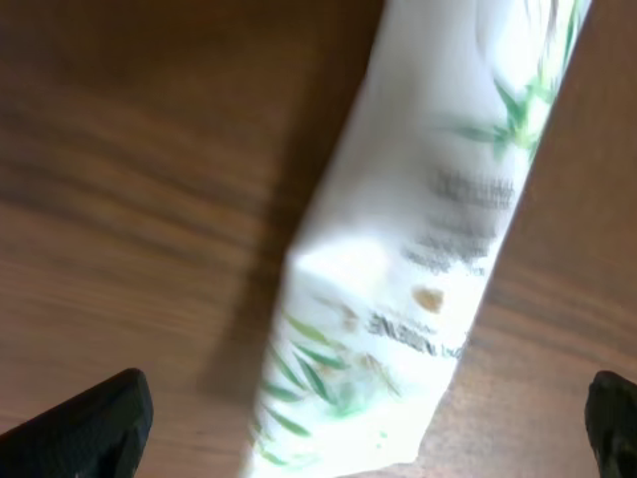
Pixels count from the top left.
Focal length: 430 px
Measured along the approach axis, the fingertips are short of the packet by 3.8cm.
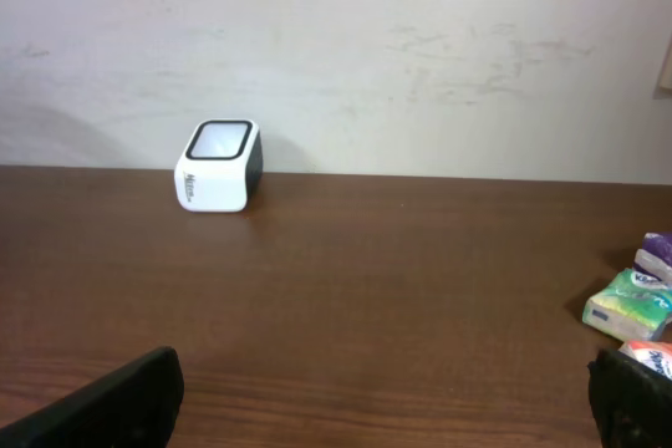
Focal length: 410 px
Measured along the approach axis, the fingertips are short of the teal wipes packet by 18.8cm.
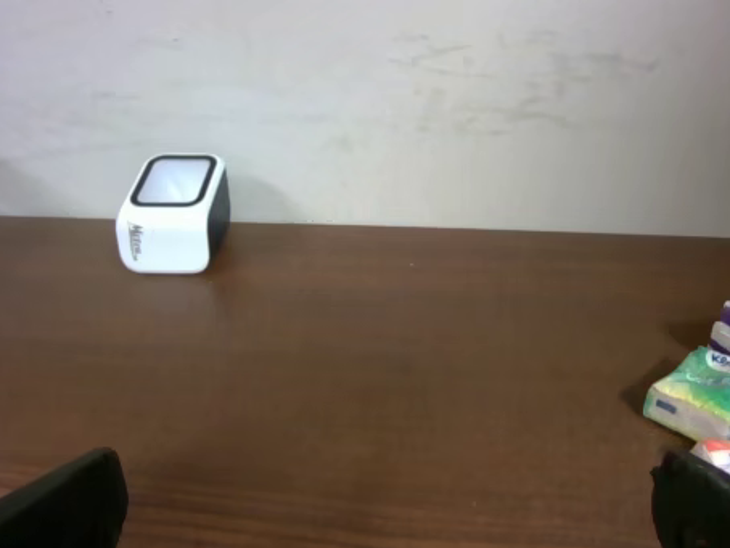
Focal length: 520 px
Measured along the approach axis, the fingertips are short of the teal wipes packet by 19.3cm.
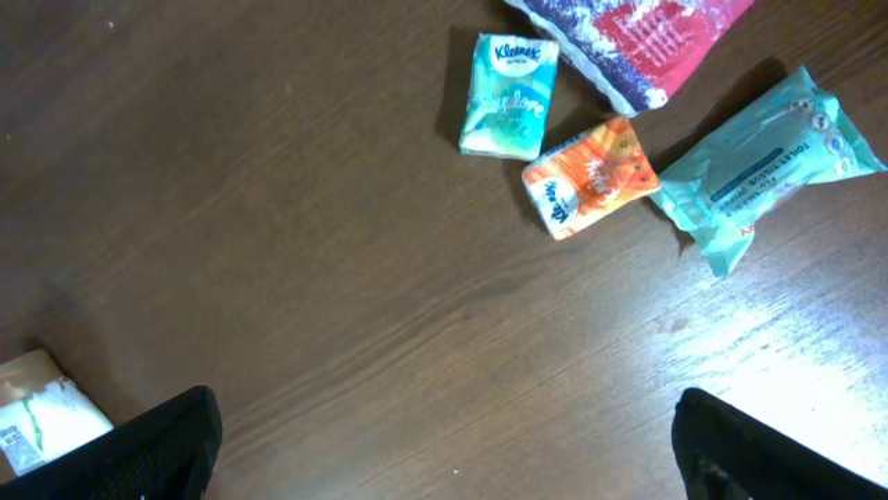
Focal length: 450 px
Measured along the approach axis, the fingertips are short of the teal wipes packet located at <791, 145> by 20.0cm.
